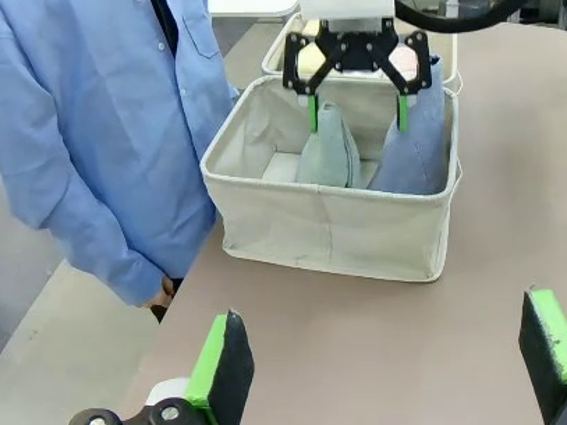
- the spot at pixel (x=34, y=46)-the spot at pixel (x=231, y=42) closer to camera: The spot at pixel (x=34, y=46).
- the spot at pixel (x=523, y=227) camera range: 618 mm.
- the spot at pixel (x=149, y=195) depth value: 772 mm.
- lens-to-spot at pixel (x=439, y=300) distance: 559 mm.
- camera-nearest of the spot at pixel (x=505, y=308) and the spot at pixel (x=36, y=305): The spot at pixel (x=505, y=308).
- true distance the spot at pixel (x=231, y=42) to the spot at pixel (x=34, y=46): 2794 mm.
